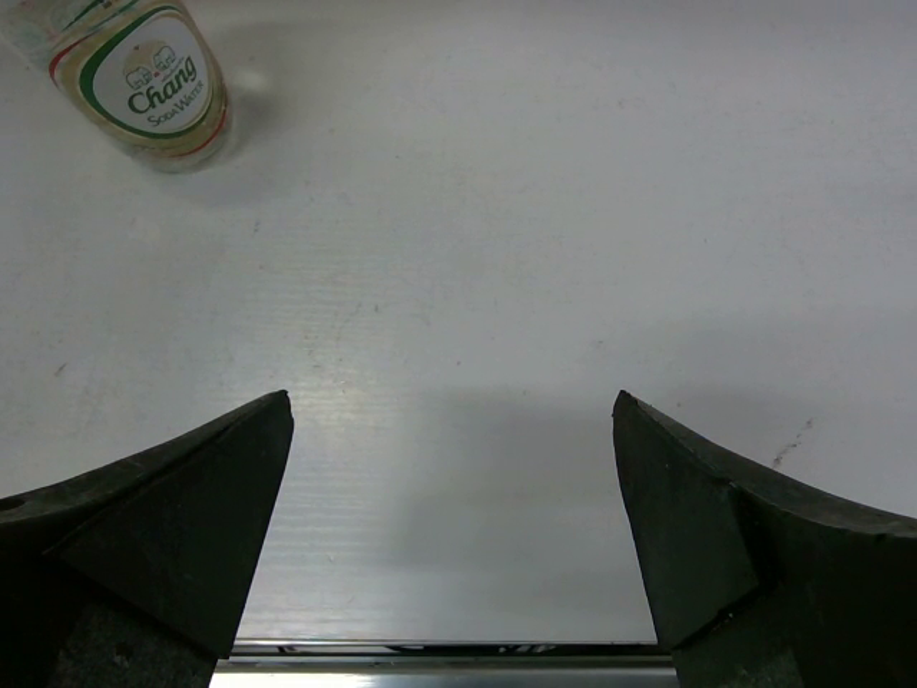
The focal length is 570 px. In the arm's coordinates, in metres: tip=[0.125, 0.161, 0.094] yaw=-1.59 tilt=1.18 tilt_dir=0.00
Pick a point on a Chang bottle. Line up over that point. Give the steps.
Chang bottle: pixel (135, 65)
Where the gripper would land: (470, 450)
Offset right in the picture ~ -0.129 m
Offset up in the picture ~ 0.142 m
Picture right, in the arm's axes = (cos(yaw), sin(yaw)) = (cos(-1.59), sin(-1.59)) = (-0.019, -1.000)
Picture up, in the arm's axes = (-sin(yaw), cos(yaw)) = (1.000, -0.019)
Move = offset right * picture right + offset up * picture up = -0.129 * (-0.019, -1.000) + 0.142 * (1.000, -0.019) = (0.144, 0.126) m
Target = tip + move = (0.125, 0.161) + (0.144, 0.126) = (0.269, 0.287) m
Distance to move = sqrt(0.144**2 + 0.126**2) = 0.191 m
Lined up already (within 0.02 m)? 0.191 >= 0.02, so no
